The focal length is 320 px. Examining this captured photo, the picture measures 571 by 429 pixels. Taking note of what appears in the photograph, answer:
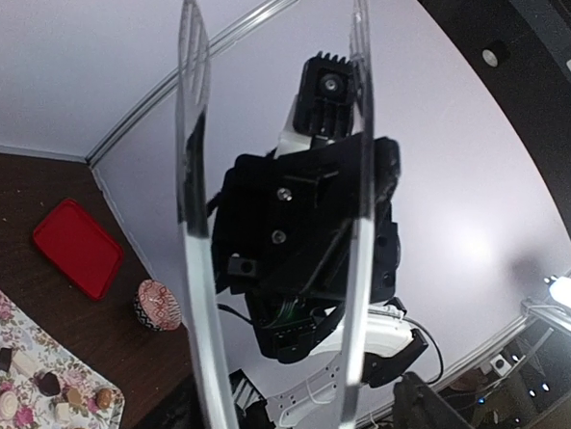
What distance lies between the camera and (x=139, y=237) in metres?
0.806

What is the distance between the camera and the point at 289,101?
739 millimetres

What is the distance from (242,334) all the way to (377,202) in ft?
2.484

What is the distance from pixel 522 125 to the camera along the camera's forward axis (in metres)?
1.934

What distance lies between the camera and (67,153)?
0.719 m

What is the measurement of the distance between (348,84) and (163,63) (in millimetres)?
686

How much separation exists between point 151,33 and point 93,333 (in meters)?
0.605

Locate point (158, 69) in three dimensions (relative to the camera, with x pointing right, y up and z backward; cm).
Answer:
(-31.8, 35.9, -71.4)

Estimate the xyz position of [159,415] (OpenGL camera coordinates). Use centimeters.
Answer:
(-3.1, -4.9, -6.5)

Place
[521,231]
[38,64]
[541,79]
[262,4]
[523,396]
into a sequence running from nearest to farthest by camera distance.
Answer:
[38,64] → [521,231] → [262,4] → [541,79] → [523,396]

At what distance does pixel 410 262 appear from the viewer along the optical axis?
0.701 m

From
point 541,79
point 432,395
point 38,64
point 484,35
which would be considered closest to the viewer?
point 432,395

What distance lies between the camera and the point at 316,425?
75.2cm

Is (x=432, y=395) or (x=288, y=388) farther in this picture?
(x=288, y=388)

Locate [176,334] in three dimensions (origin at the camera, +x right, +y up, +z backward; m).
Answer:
(-0.251, -0.271, -0.681)

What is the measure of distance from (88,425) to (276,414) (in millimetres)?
343

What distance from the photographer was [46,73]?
469mm

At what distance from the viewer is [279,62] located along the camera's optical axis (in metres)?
0.741

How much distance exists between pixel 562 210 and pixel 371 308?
254.5 centimetres

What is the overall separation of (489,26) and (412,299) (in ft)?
7.094

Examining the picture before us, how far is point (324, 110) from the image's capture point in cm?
18.4

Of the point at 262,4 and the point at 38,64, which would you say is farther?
the point at 262,4

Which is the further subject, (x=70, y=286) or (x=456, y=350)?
(x=456, y=350)
